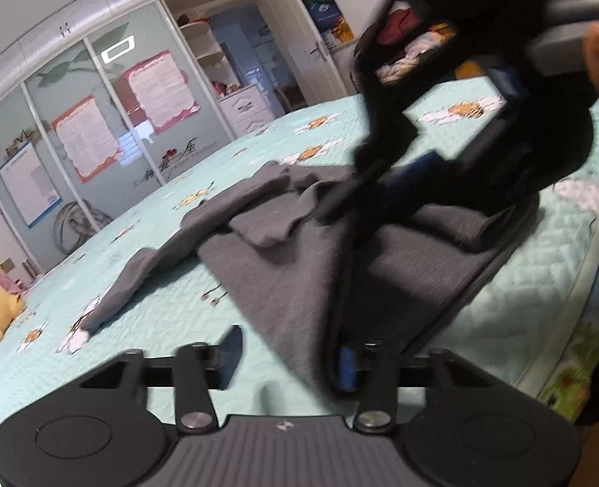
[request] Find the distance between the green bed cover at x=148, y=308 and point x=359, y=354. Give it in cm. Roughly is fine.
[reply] Approx. 30 cm.
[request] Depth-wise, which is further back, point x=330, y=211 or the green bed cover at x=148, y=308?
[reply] The green bed cover at x=148, y=308.
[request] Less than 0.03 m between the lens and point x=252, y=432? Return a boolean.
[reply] False
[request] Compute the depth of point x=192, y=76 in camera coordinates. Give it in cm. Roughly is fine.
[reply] Approx. 205 cm.
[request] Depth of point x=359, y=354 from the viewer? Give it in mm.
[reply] Approx. 100 mm.
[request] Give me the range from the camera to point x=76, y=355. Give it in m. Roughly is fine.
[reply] Approx. 0.30 m.
